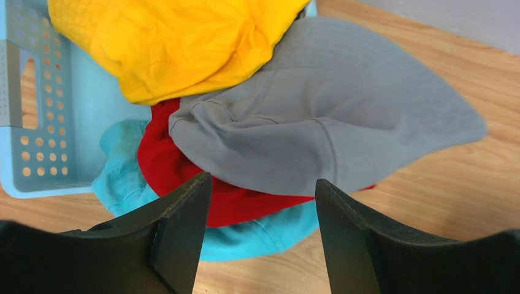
Looking at this frame, should the TCP go left to align with the grey hat? Reply YES or NO.
NO
How far forward of the tool tip is the grey hat, along the tool axis? A rough figure will do. Say it as you would aloud.
Seven centimetres
